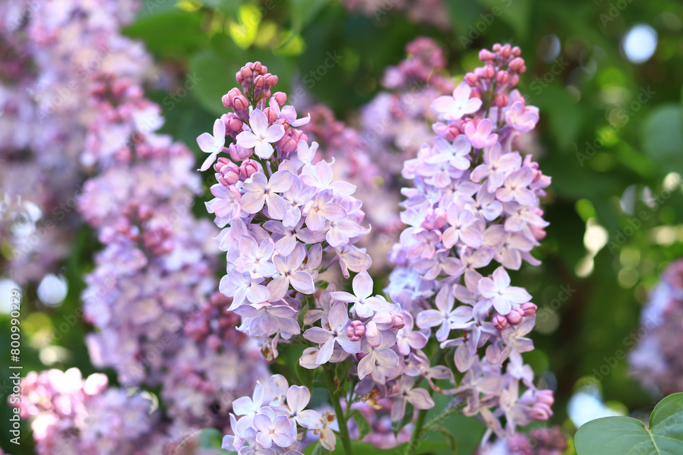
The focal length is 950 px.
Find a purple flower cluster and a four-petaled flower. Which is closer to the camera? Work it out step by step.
Purple flower cluster: at (156, 265), depth: about 41.4 cm
Four-petaled flower: at (332, 334), depth: about 28.8 cm
Compare the depths: 28.8 < 41.4
Answer: four-petaled flower
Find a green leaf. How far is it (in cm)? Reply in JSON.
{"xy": [169, 33], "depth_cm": 49.6}
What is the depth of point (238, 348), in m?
0.390
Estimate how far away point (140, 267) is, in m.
0.411
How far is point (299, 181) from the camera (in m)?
0.287
